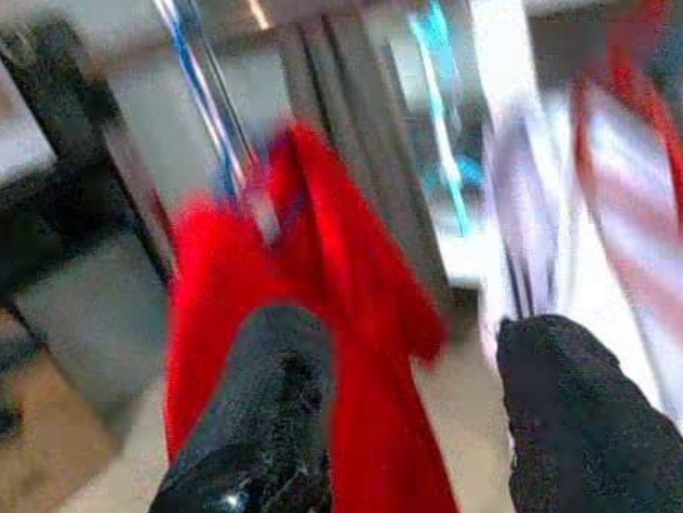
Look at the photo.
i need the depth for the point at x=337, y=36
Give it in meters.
1.104 m.
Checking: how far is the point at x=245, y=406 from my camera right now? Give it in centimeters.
6.9 cm.
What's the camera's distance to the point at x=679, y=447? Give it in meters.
0.063 m.
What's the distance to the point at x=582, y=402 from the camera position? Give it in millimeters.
71 mm.
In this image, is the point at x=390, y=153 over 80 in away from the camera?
No.
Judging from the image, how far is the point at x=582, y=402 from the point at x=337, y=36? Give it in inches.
43.9 in.
